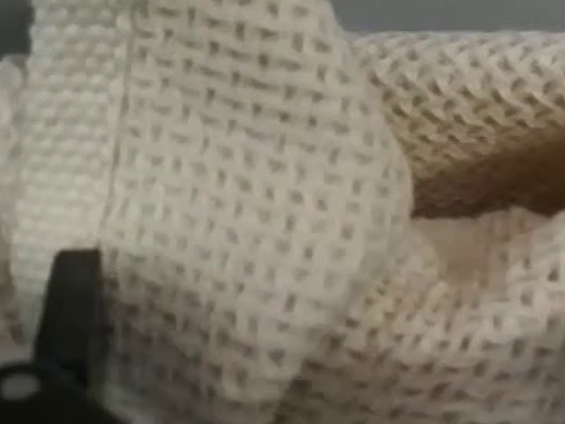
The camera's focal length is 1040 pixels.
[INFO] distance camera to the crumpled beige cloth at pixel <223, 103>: 15 centimeters.
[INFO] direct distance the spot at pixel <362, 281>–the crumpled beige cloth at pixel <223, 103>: 3 centimeters.
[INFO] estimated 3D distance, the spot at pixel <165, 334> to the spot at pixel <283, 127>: 4 centimeters.
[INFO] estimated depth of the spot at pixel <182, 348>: 15 centimeters.
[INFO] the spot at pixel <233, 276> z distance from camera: 15 centimeters.
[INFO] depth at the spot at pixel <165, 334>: 15 centimeters.
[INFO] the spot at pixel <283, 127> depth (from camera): 15 centimeters.
